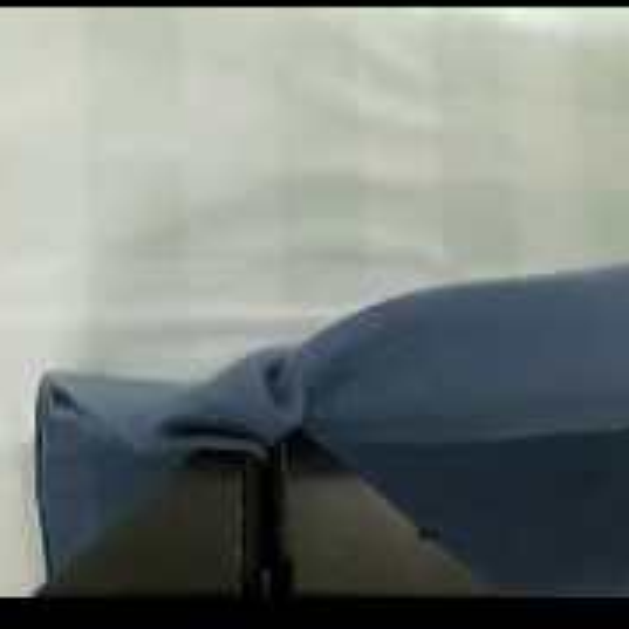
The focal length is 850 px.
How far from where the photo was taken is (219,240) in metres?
0.329

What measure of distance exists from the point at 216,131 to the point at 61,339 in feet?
0.338

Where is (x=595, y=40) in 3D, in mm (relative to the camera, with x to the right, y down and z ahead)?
(135, -132, 414)

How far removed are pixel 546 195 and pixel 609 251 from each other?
4.2cm

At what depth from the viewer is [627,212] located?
40.8 centimetres

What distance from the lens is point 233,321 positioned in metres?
0.325

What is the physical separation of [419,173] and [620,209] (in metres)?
0.107

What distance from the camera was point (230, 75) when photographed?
0.340 m

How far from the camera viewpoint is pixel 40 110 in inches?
12.17

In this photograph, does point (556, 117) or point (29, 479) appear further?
point (556, 117)

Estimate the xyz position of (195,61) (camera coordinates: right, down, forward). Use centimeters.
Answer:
(-4.8, -10.1, 33.5)

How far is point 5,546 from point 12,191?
126 mm

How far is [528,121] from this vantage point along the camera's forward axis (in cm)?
39.4

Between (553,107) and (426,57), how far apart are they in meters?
0.068

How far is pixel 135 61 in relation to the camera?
32.5 centimetres

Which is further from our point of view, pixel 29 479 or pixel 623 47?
pixel 623 47

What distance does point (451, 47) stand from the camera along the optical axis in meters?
0.383

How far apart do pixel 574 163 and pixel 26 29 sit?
24.8cm

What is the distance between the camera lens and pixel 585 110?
1.333ft

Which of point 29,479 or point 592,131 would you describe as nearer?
point 29,479

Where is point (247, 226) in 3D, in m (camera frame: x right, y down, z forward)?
(-0.026, -0.035, 0.334)
